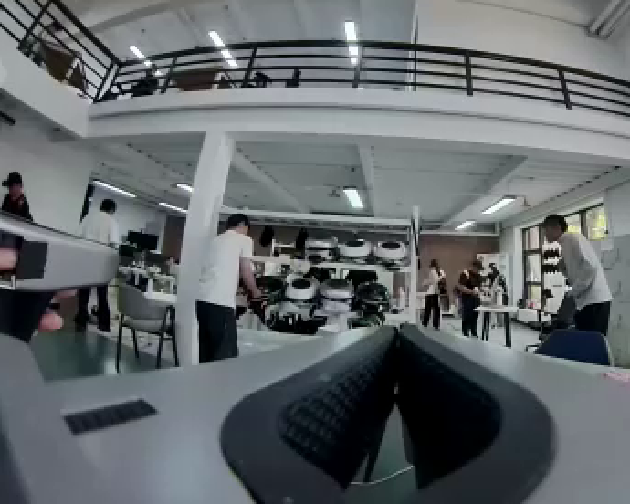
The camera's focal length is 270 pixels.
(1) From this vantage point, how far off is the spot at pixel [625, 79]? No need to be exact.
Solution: 1.8 m.
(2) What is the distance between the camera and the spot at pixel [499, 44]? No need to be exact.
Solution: 2.4 m.
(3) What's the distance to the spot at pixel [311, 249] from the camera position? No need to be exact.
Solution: 2.6 m.
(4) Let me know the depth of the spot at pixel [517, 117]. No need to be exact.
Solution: 2.0 m.
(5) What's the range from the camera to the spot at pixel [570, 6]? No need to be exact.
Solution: 1.8 m.
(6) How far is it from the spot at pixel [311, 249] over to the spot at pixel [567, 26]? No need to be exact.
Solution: 4.9 m.
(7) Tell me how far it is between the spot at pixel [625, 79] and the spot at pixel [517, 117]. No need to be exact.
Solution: 2.6 m.
